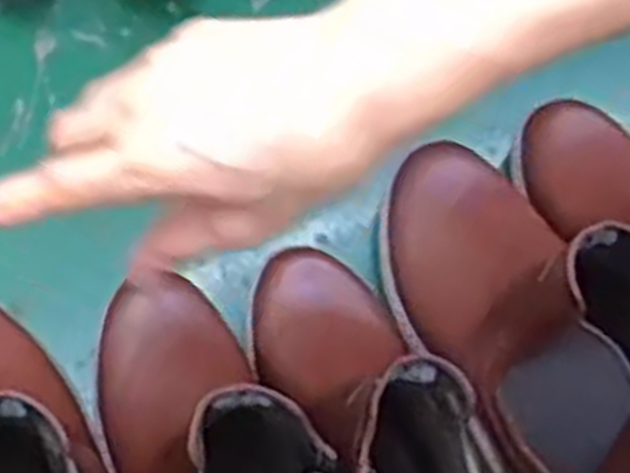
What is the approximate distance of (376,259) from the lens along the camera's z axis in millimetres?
638

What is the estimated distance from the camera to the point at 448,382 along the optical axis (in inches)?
19.32

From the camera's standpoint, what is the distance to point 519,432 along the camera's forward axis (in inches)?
22.48

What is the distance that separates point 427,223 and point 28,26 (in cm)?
33.0

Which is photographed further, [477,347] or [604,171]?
[604,171]

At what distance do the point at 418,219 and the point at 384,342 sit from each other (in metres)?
0.083

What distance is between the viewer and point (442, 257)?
2.083 ft

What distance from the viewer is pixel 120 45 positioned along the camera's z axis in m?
0.764

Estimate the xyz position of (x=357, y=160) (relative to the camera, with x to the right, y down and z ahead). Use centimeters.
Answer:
(1.3, -2.4, 34.6)

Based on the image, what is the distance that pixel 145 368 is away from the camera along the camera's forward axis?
566 mm

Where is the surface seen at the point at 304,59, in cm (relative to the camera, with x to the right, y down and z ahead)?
(-0.3, -5.9, 35.6)

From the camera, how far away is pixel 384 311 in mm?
620

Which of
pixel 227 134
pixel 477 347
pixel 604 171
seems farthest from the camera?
pixel 604 171

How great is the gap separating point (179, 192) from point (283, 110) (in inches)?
1.70

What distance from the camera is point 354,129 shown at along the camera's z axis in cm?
34.4

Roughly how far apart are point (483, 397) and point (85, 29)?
385 mm

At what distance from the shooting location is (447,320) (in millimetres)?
627

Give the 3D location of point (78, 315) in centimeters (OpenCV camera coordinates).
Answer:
(-14.6, 4.9, 66.3)

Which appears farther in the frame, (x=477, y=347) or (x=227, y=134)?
(x=477, y=347)

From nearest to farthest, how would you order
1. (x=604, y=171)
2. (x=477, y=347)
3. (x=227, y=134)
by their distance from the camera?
(x=227, y=134)
(x=477, y=347)
(x=604, y=171)

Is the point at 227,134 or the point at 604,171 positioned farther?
the point at 604,171

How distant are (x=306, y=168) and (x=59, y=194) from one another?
0.284 ft

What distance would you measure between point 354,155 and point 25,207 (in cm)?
11.7
